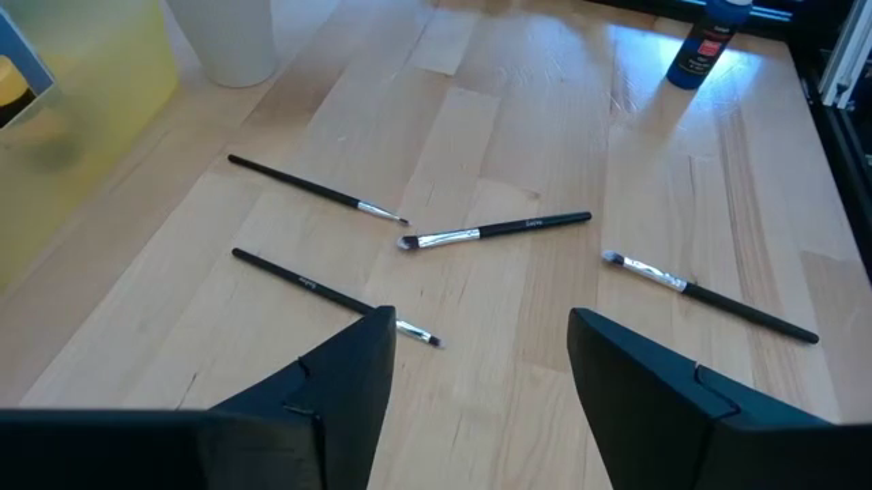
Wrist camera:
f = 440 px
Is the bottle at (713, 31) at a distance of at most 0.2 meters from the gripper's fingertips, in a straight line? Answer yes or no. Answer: no
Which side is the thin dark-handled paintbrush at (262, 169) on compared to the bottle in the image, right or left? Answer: left
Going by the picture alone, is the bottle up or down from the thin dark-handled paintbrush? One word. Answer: up
